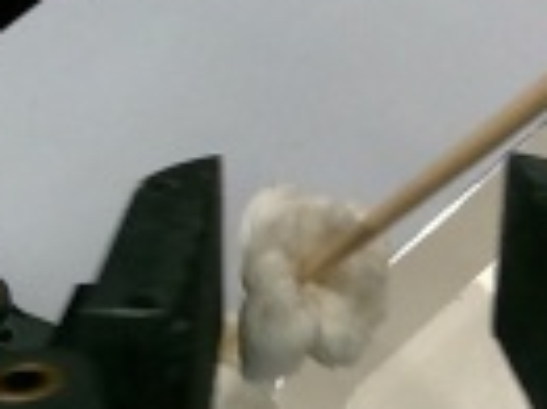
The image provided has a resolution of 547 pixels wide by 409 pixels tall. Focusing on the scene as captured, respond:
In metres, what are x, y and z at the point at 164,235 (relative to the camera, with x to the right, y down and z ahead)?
(-0.010, 0.003, 0.087)

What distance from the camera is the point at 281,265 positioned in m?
0.110

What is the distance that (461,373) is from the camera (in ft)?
0.686

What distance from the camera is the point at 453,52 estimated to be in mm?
292

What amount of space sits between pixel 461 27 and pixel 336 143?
57 millimetres

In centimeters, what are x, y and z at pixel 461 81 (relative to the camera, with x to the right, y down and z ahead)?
(5.9, -3.8, 28.0)

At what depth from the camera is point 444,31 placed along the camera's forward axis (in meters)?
0.302

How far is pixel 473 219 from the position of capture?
0.215m

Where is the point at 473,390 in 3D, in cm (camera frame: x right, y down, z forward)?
(4.5, 4.1, 20.4)

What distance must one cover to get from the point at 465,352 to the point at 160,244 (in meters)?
0.142

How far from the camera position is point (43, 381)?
7.0 cm

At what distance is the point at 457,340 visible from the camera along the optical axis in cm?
21.6

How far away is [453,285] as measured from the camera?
21.7cm

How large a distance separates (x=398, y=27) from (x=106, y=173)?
12.6 cm

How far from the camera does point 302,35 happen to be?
348 mm
